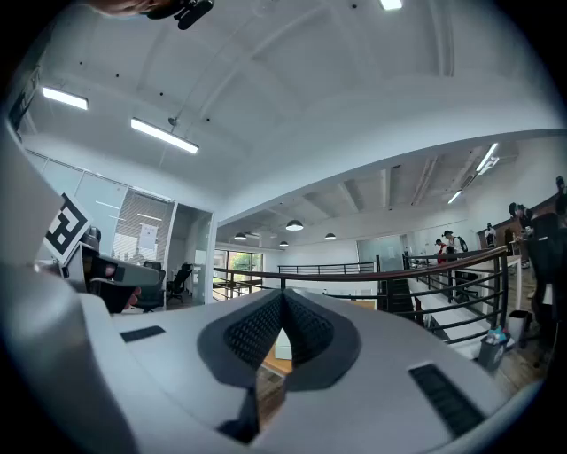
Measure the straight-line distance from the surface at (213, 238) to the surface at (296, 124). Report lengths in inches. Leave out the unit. 124.0
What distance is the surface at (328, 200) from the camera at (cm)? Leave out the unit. 542.8
